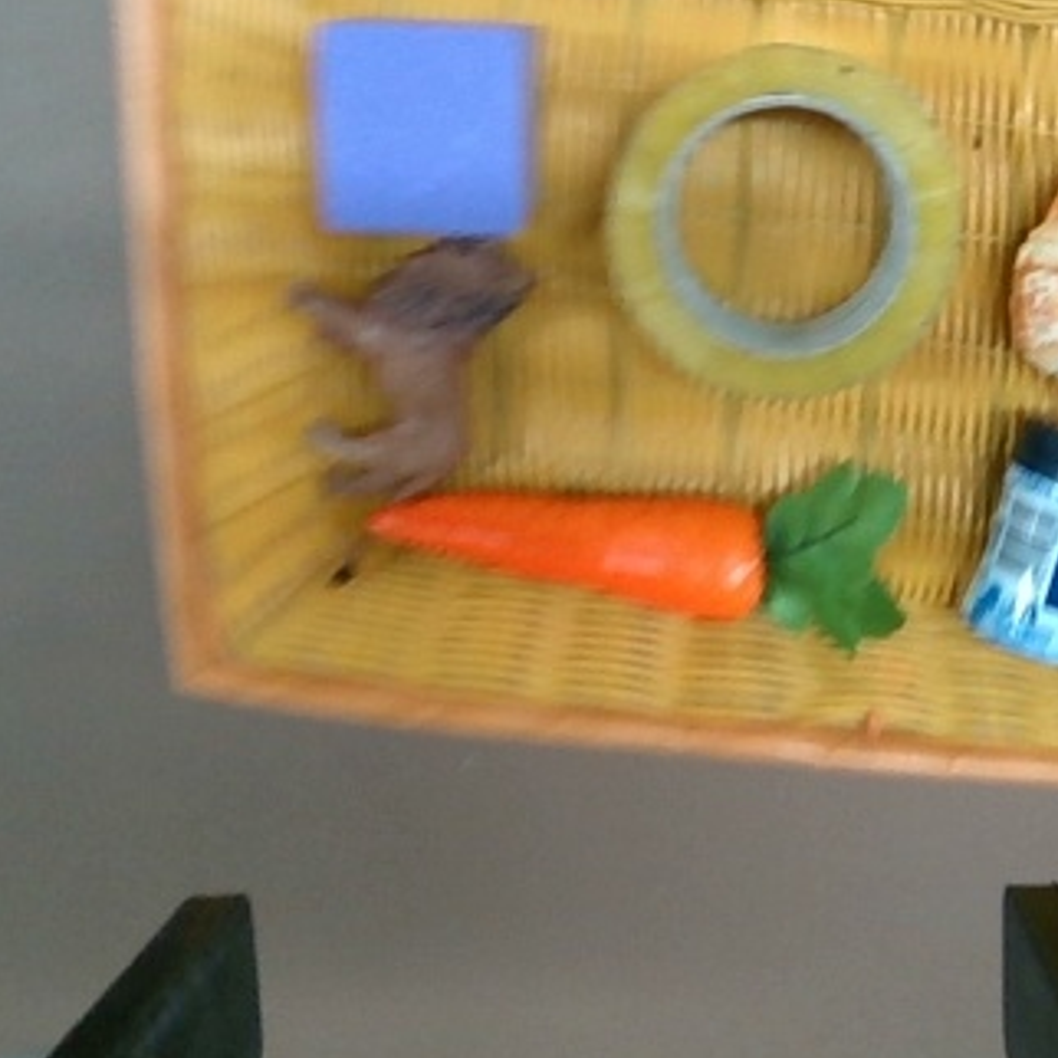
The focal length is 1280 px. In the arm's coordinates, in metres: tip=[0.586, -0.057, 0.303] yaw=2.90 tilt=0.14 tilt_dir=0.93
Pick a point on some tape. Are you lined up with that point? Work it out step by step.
Tape: at (734, 349)
Where the gripper would land: (724, 404)
Gap right in the image: about 0.006 m
Gap up in the image: about 0.027 m
Image right, in the arm's axes = (cos(yaw), sin(yaw)) = (cos(2.90), sin(2.90)) = (-0.971, 0.239)
Image up, in the arm's axes = (-sin(yaw), cos(yaw)) = (-0.239, -0.971)
Move = gap right * image right + gap up * image up = 0.006 * (-0.971, 0.239) + 0.027 * (-0.239, -0.971) = (-0.012, -0.025) m
Goal = tip + move = (0.586, -0.057) + (-0.012, -0.025) = (0.574, -0.082) m
Length of the move = sqrt((-0.012)^2 + (-0.025)^2) = 0.028 m
Lined up (within 0.02 m)? 0.028 >= 0.02, so no
